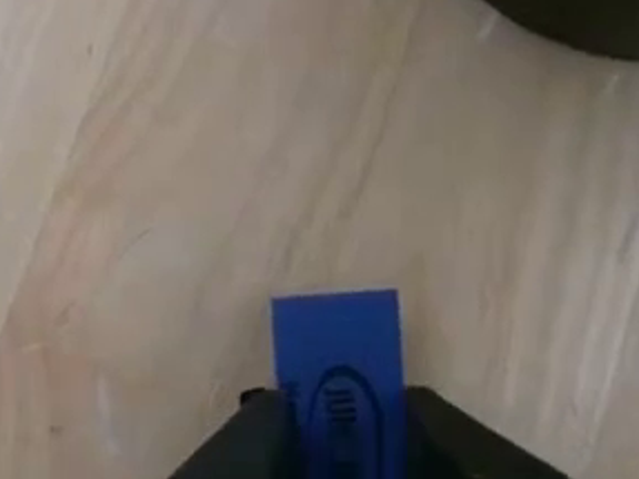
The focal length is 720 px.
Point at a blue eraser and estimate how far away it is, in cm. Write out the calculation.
Position in the image: (337, 373)
Endpoints: (299, 466), (404, 462)
Apparent span = sqrt((404 - 299)^2 + (466 - 462)^2) = 105 px
Real span: about 1.3 cm
Depth = focal length * real span / apparent span = 720 * 1.3 / 105 = 8.9 cm
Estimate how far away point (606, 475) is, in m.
0.093
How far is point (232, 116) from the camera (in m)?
0.098
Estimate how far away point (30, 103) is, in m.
0.098
